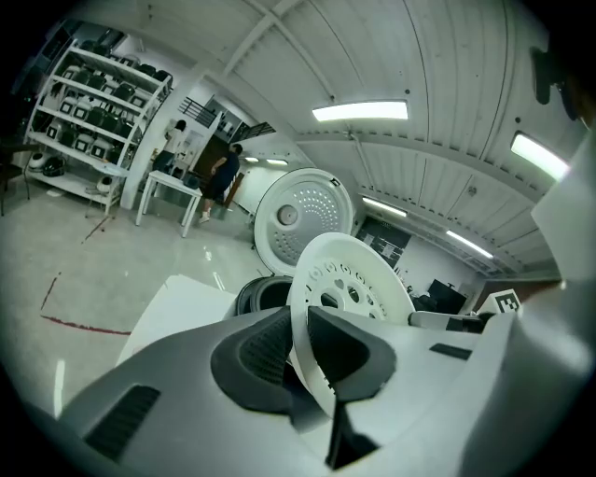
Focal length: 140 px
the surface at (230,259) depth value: 214 cm
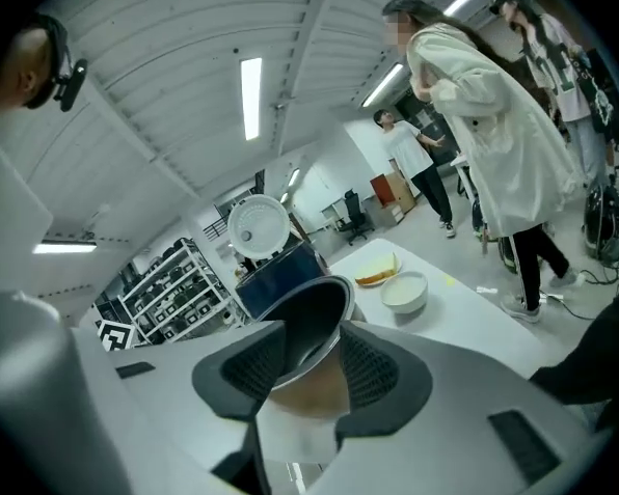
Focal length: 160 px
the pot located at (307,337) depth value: 32 cm
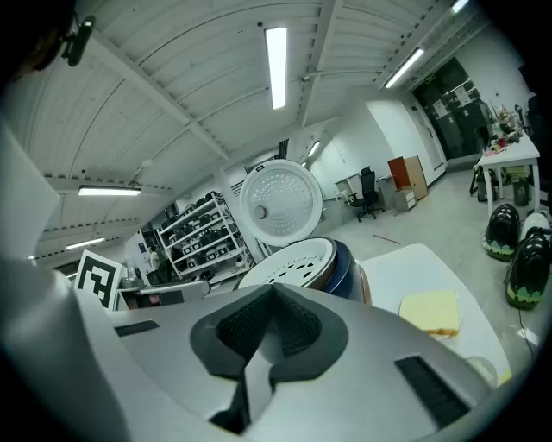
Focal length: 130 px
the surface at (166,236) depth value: 297 cm
